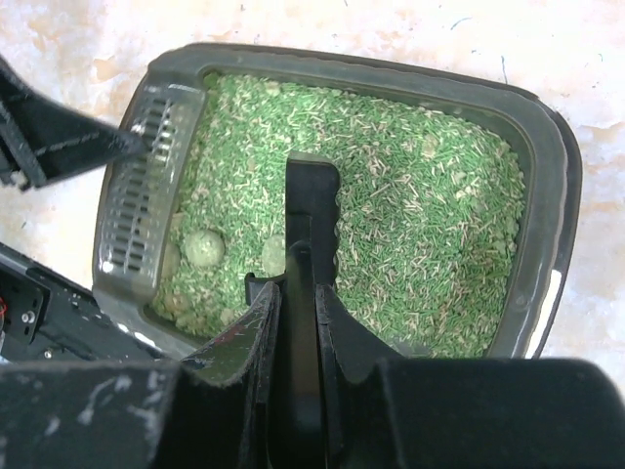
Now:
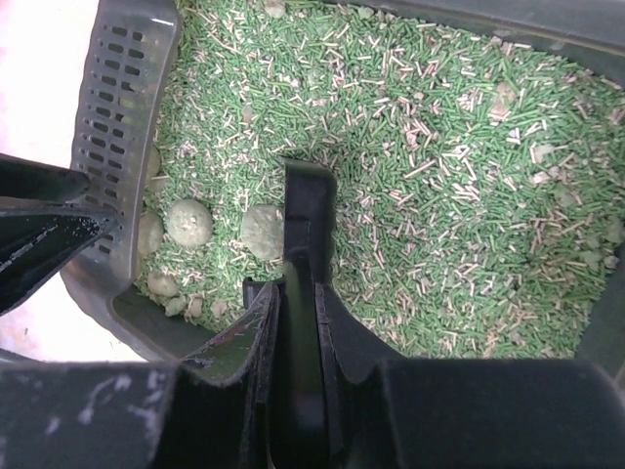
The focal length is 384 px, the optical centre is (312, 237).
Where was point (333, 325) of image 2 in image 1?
on the gripper
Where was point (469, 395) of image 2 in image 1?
on the gripper
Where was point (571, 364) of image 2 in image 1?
on the gripper
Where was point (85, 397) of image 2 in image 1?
on the gripper
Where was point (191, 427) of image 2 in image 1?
on the gripper
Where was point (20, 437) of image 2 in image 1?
on the gripper
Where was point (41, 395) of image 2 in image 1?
on the gripper
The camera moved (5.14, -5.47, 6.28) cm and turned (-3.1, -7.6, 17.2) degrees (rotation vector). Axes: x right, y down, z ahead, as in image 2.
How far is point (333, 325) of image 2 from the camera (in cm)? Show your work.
In image 1: it moves with the camera, so can't triangulate
Depth by eye ~ 10.0 cm
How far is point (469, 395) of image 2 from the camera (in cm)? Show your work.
In image 1: it moves with the camera, so can't triangulate
Depth by eye ~ 3.3 cm
